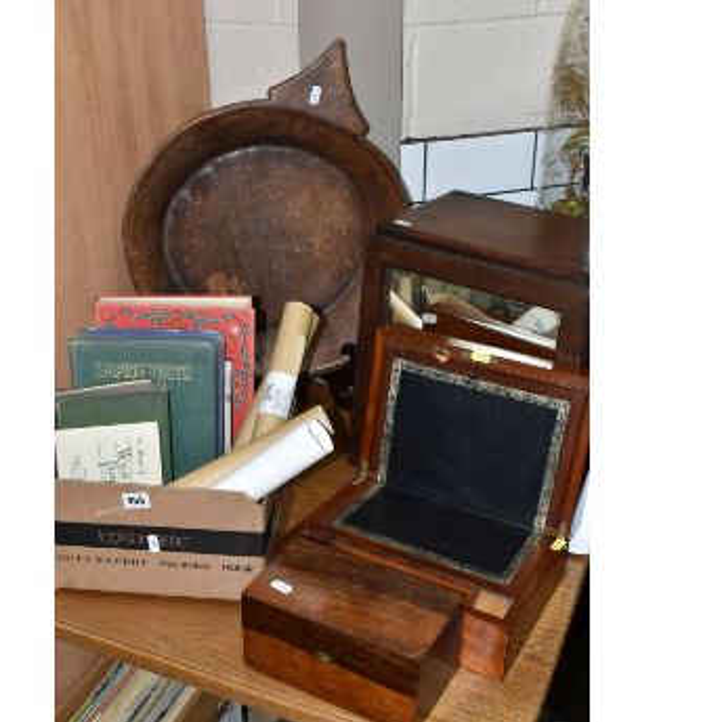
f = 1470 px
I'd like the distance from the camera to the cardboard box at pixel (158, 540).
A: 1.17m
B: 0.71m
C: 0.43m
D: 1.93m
D: 1.93m
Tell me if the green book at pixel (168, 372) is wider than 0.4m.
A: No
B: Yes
A: No
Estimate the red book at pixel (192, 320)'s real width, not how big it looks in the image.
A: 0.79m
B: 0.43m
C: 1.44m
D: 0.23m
D: 0.23m
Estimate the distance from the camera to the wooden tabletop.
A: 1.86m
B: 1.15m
A: 1.86m
